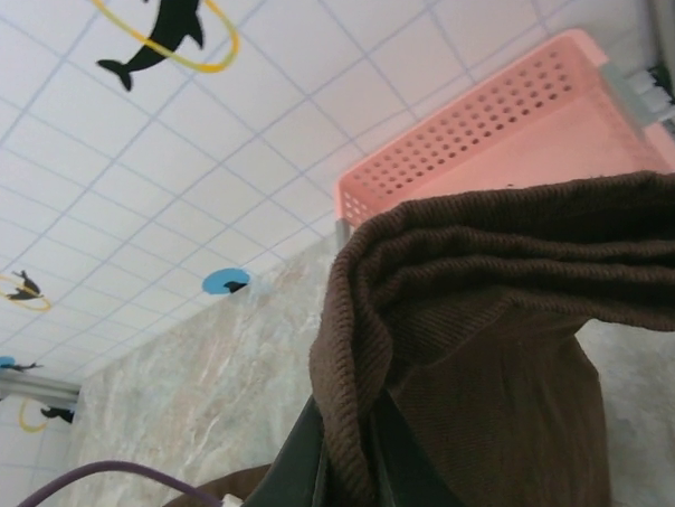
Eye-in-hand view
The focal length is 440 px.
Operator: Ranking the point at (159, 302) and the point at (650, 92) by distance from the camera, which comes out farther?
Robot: point at (159, 302)
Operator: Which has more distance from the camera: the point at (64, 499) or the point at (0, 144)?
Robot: point at (64, 499)
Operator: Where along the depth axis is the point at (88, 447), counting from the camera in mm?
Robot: 834
